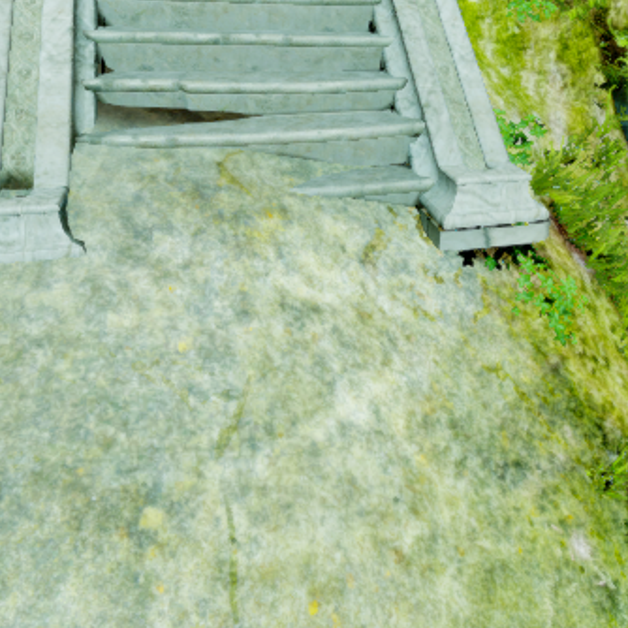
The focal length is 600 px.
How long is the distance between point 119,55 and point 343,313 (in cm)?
228

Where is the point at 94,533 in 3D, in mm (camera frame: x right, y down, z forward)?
(-776, 779, 2493)

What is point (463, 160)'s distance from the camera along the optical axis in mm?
3638

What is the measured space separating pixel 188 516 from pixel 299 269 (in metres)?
1.32

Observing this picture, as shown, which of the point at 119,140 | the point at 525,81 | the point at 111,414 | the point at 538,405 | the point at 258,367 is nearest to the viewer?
the point at 111,414

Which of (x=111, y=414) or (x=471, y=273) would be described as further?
(x=471, y=273)

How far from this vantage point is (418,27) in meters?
3.94

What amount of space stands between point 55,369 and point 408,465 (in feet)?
5.30

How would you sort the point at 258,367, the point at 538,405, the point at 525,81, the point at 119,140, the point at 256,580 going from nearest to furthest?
the point at 256,580
the point at 258,367
the point at 538,405
the point at 119,140
the point at 525,81

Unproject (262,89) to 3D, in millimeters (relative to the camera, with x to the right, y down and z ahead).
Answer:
(-319, -1475, 3832)

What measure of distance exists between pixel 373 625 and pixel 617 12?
5.42 meters

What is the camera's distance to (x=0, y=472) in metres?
2.54

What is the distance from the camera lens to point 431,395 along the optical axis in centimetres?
314

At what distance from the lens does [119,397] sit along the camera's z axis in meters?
2.76

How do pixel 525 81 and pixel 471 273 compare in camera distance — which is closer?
pixel 471 273

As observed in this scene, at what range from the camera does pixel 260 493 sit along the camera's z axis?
2679 millimetres

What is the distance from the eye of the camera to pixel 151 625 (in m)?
2.40

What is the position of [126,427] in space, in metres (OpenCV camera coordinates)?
(-0.74, 0.44, 2.70)

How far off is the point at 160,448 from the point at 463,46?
318 cm

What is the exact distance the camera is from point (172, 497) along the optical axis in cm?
260

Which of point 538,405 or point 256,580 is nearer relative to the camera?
point 256,580

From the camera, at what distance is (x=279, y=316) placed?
3126 millimetres

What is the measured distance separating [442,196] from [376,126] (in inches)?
25.7
